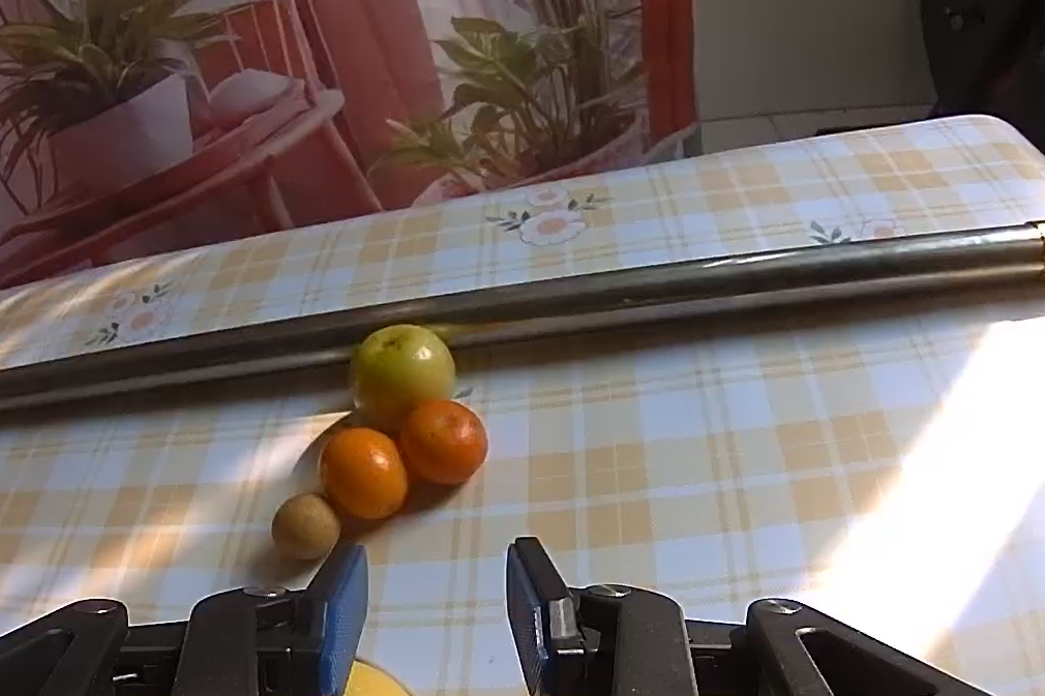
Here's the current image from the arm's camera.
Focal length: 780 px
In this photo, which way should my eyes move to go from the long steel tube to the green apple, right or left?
Left.
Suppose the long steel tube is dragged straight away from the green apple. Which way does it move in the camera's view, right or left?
Right.
